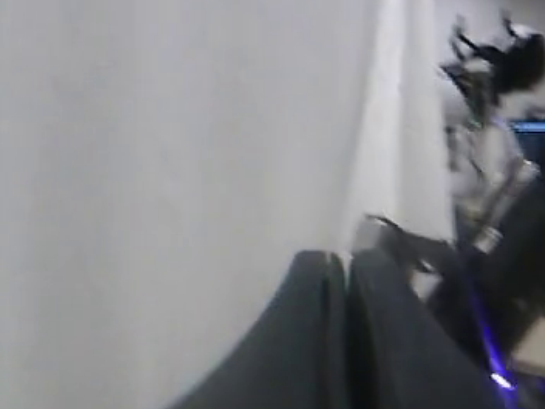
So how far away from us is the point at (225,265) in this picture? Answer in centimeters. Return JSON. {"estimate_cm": 73.0}
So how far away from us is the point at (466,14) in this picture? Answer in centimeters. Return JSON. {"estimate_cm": 414.5}
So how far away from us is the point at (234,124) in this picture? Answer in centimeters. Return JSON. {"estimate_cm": 70.9}
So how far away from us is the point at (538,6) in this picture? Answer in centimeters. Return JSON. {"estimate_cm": 391.5}
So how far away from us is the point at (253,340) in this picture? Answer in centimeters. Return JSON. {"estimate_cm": 8.9}
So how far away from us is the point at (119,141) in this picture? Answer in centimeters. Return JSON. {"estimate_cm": 63.1}
